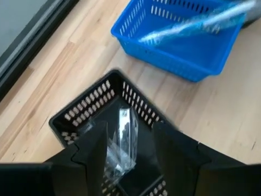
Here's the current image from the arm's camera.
<question>Teleop check — nudging the hand 4.7 inches forward, would it still be short of the light-blue toothbrush at <195, 24>? Yes or no?</question>
<answer>yes</answer>
<question>Q: in the end effector's frame, how should the end effector translate to align with the light-blue toothbrush at <195, 24>? Measure in inches. Positive means left and up.</question>
<answer>-4.0, 2.8</answer>
<question>Where's the black bin at <102, 103> relative to the claw, left or right?</question>
<answer>left</answer>
<question>How far must I push the gripper forward so the fingertips line up with the black bin at <102, 103>? Measure in inches.</question>
<answer>5.7</answer>
